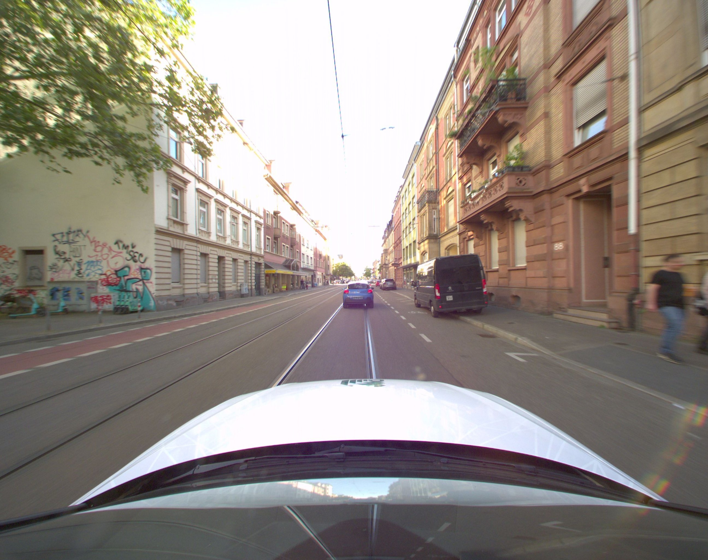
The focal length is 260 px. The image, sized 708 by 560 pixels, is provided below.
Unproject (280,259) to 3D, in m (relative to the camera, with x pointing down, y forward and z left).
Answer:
(-2.50, 35.86, 10.69)

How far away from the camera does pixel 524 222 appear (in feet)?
37.4

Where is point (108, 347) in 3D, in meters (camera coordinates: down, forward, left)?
(1.71, 6.63, 6.27)

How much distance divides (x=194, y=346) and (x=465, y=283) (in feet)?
30.2

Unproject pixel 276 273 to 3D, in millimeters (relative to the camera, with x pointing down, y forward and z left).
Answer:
(-612, 29749, 9283)

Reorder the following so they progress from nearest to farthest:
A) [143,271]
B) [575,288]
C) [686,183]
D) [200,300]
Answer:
1. [686,183]
2. [575,288]
3. [143,271]
4. [200,300]

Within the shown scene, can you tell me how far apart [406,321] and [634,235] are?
260 inches

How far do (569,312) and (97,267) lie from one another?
21386 mm

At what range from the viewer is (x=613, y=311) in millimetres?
7192

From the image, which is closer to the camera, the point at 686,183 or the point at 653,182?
the point at 686,183

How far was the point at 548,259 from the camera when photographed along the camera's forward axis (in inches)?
378

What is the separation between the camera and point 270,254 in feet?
105

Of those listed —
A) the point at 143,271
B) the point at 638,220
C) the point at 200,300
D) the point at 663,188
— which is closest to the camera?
the point at 663,188

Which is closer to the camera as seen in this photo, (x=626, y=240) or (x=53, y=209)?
(x=626, y=240)

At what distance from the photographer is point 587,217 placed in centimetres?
878

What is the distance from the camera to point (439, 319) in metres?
10.5

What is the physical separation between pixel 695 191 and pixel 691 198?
15cm

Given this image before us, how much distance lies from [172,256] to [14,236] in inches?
292

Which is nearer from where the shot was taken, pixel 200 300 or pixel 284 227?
pixel 200 300

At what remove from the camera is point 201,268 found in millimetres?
18745

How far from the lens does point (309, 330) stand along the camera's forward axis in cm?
810

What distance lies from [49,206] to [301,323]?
15.9m

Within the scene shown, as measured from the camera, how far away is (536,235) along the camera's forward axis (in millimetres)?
10156
